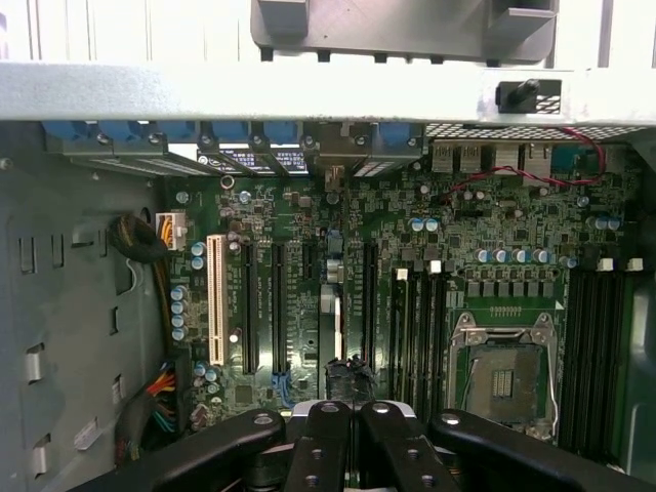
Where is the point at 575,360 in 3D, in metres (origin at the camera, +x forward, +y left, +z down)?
(0.280, -0.174, 0.077)

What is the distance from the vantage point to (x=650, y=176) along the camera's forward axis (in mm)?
265

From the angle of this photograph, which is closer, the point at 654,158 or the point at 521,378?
the point at 654,158

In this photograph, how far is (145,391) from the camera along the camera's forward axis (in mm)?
229

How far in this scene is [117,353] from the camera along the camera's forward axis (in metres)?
0.218

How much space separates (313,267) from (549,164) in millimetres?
160

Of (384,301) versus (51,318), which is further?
(384,301)

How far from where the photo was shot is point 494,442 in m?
0.090

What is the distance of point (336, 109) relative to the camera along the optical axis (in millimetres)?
119

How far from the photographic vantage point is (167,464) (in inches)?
3.16

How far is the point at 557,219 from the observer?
0.898 feet

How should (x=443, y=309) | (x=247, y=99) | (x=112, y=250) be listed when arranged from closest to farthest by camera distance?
1. (x=247, y=99)
2. (x=112, y=250)
3. (x=443, y=309)

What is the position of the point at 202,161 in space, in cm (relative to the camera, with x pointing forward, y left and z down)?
(19.7, 6.1, -4.4)

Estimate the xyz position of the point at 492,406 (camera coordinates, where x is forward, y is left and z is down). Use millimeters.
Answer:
(284, -117, 110)

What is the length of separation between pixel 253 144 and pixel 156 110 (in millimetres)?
46

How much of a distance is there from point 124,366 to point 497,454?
208 mm

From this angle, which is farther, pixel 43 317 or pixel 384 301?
pixel 384 301

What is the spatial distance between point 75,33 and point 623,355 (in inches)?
17.44

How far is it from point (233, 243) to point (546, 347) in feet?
0.747

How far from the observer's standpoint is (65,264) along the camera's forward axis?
17.4cm

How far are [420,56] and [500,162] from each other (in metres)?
0.098

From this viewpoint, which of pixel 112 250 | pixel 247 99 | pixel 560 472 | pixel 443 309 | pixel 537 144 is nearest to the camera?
pixel 560 472

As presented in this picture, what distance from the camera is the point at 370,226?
0.891 feet
